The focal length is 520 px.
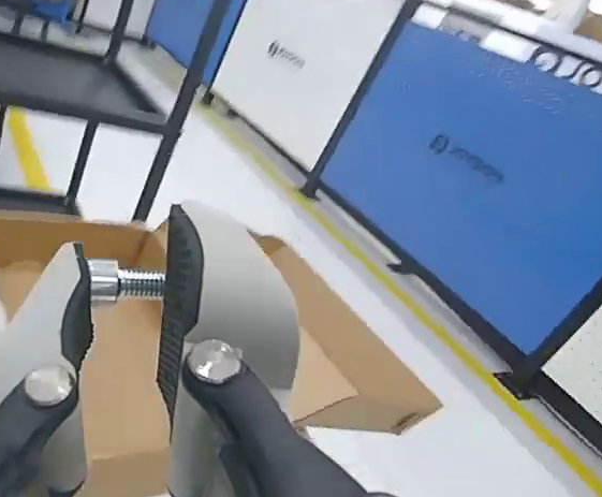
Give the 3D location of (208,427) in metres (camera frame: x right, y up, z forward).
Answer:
(-0.015, -0.029, 0.083)

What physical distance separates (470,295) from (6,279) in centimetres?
198.3

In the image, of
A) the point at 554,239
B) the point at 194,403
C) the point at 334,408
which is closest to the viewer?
the point at 194,403

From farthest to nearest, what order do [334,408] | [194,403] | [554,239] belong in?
[554,239], [334,408], [194,403]

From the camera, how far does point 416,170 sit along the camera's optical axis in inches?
95.30

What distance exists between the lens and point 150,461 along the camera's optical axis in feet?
1.27

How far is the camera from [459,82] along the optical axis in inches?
91.20

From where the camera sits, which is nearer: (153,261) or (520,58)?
(153,261)

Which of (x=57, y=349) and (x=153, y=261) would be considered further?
(x=153, y=261)

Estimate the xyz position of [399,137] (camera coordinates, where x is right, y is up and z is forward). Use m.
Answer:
(0.423, 0.483, 2.485)

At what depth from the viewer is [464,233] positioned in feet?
7.47

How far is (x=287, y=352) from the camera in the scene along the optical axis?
10.0cm

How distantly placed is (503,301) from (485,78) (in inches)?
33.94

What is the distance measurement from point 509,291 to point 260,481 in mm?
2211

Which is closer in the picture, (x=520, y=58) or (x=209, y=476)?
(x=209, y=476)

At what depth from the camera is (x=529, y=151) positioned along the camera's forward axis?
83.60 inches

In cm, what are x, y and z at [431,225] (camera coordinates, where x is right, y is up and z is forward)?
(51.7, 8.5, 236.2)

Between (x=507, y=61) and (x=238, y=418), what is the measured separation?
2370 mm

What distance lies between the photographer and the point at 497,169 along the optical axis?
2.19 metres

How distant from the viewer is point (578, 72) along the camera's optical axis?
204.9 cm

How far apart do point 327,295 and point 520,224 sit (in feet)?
5.29

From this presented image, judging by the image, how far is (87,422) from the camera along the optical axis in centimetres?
41.9
